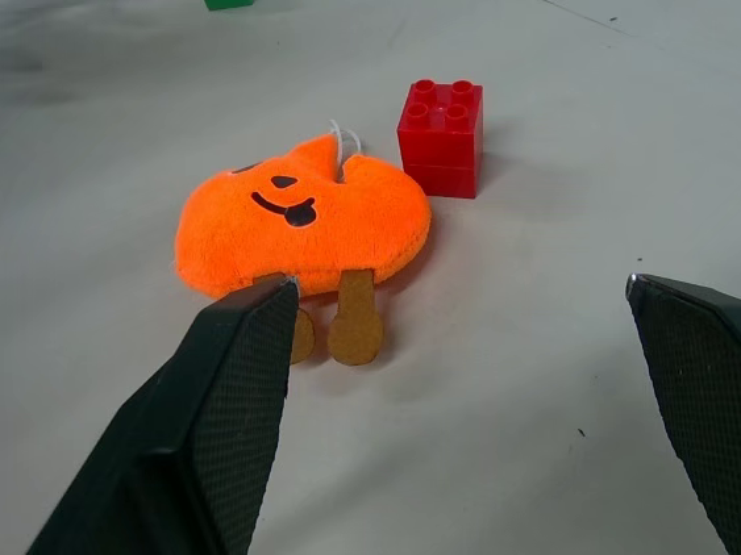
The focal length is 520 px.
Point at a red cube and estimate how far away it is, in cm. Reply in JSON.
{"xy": [440, 128], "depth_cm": 20.0}
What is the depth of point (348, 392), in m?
0.170
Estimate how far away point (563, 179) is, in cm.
21.7
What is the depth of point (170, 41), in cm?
33.0
